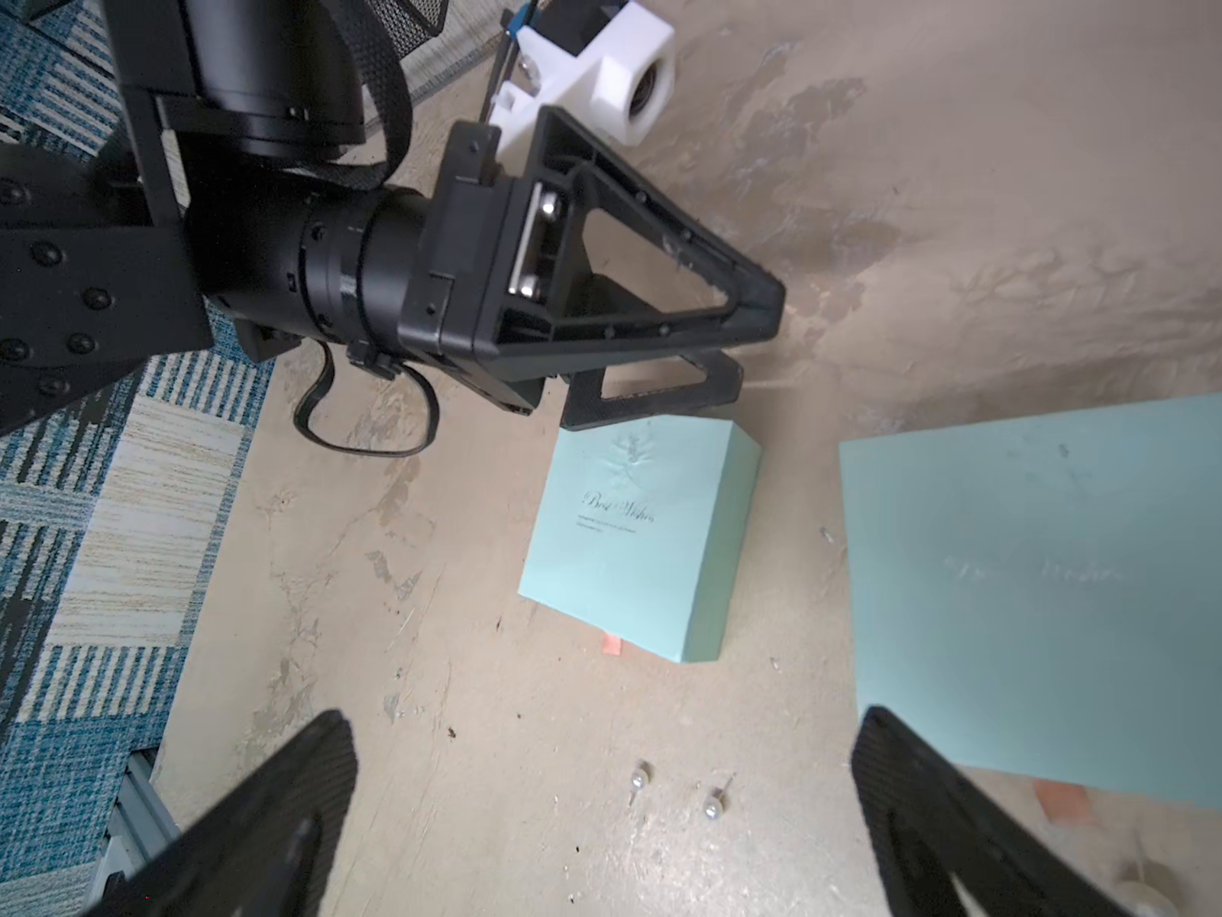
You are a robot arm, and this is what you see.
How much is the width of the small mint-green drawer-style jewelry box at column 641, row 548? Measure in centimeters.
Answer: approx. 10.2 centimetres
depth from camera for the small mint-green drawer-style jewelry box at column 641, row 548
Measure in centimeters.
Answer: approx. 22.9 centimetres
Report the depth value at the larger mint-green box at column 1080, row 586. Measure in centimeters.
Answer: approx. 14.0 centimetres
